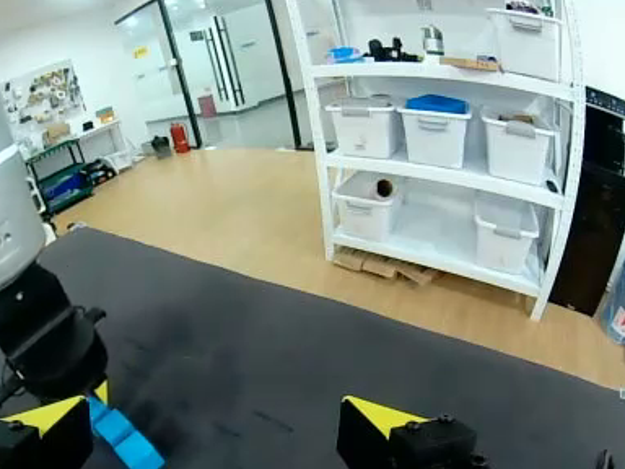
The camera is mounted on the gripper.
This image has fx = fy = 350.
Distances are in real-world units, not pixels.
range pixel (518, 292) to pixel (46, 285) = 169.2 centimetres
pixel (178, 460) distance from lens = 24.9 centimetres
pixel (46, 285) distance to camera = 18.9 centimetres
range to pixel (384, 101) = 144.5 centimetres
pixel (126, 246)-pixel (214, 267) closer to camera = pixel (214, 267)
